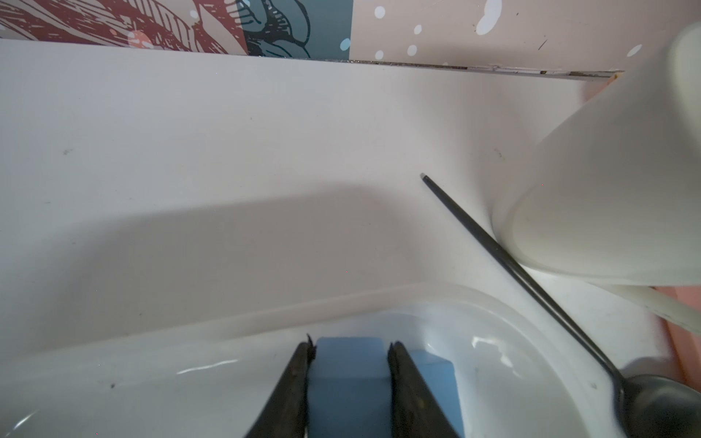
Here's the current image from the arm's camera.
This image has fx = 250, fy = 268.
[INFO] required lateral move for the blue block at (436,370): right
